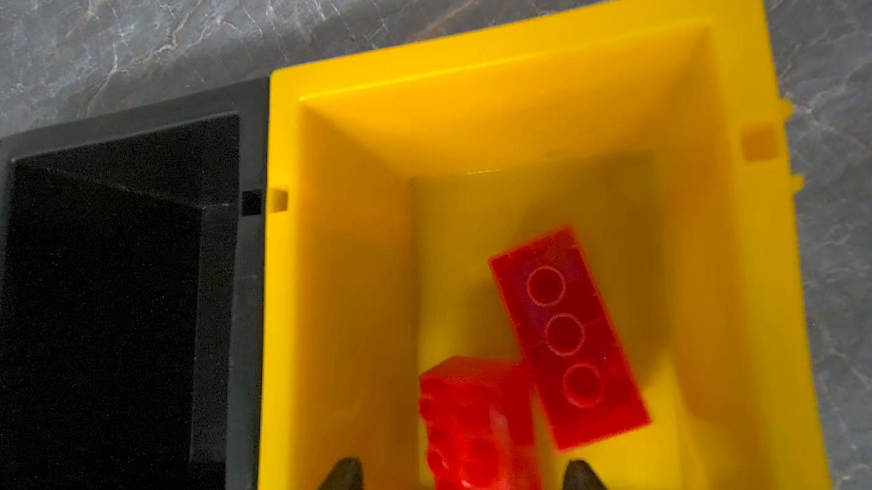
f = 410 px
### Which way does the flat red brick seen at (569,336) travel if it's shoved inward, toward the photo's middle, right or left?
left

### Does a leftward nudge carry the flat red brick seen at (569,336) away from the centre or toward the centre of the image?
toward the centre

